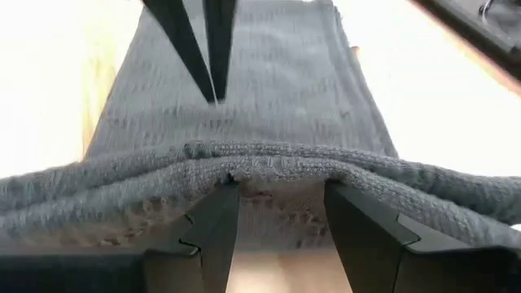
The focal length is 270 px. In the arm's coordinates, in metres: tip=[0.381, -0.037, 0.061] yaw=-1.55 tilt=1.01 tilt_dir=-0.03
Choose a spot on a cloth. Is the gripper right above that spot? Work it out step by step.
Cloth: at (269, 176)
Spot straight below the gripper: (286, 192)
Error right in the picture ≈ -0.008 m
Error up in the picture ≈ 0.005 m
Picture right, in the arm's axes = (cos(yaw), sin(yaw)) = (cos(-1.55), sin(-1.55)) = (0.021, -1.000)
Picture up, in the arm's axes = (-sin(yaw), cos(yaw)) = (1.000, 0.021)
Move = error right × picture right + error up × picture up = -0.008 × (0.021, -1.000) + 0.005 × (1.000, 0.021) = (0.005, 0.008) m
Goal = tip + move = (0.381, -0.037) + (0.005, 0.008) = (0.386, -0.029) m
Length of the move = √(0.005² + 0.008²) = 0.009 m
Lined up (within 0.02 m)? 0.009 < 0.02, so yes
